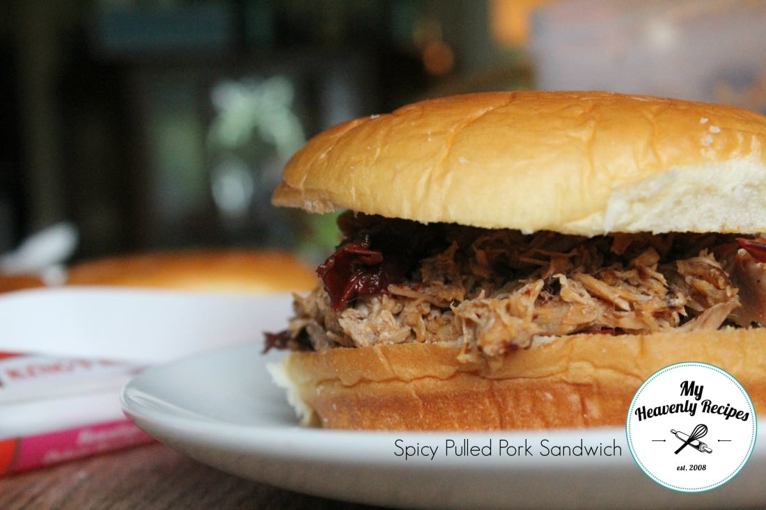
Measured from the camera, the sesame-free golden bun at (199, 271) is 18.4 inches away.
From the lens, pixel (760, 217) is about 8.9 inches away.
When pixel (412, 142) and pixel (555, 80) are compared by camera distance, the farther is pixel (555, 80).
